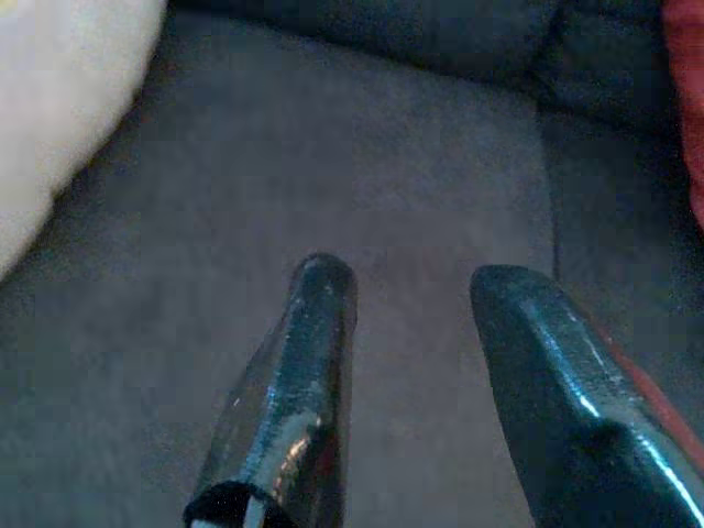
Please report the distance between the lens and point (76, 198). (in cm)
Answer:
Somewhere near 31.1 cm.
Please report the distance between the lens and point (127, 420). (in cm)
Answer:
Somewhere near 25.5 cm.
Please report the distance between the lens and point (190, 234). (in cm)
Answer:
Somewhere near 30.8 cm.
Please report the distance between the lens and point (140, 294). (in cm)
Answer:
Somewhere near 28.4 cm.
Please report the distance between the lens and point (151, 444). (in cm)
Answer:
Somewhere near 25.3 cm.
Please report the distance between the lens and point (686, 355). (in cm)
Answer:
Somewhere near 34.2 cm.
